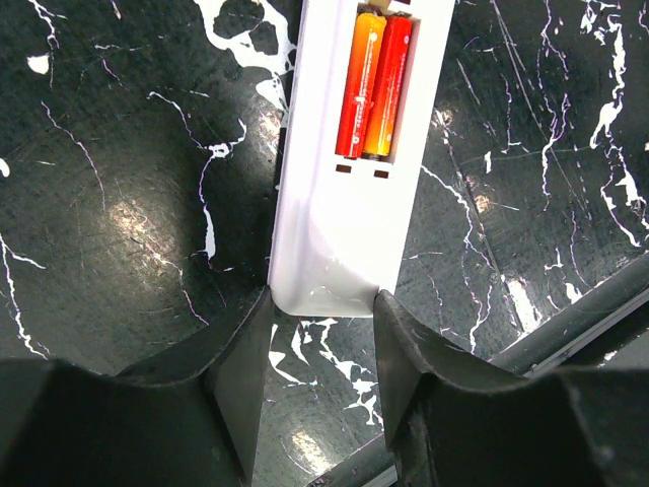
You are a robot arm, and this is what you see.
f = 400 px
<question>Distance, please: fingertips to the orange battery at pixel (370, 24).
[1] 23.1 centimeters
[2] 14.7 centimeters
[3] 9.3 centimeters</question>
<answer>[3]</answer>
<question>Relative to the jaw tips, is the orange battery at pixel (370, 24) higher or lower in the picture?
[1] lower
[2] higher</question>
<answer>[2]</answer>
